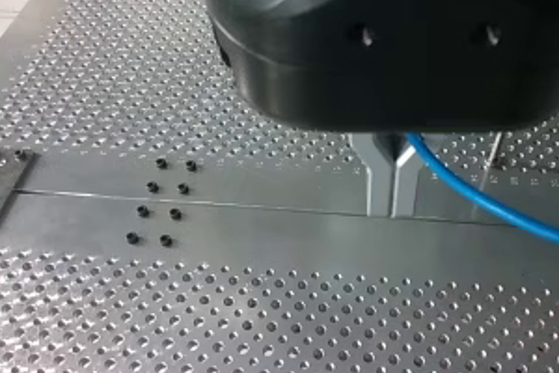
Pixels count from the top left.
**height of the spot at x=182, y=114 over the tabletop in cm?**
0.0 cm

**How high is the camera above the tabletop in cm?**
43.5 cm

